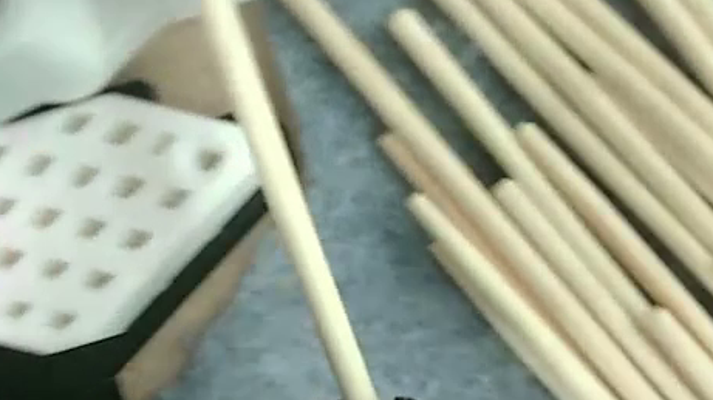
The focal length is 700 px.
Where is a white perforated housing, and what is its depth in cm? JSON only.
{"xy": [95, 196], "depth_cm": 14.2}
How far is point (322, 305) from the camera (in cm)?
12.2
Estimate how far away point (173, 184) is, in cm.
14.1
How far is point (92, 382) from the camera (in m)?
0.16
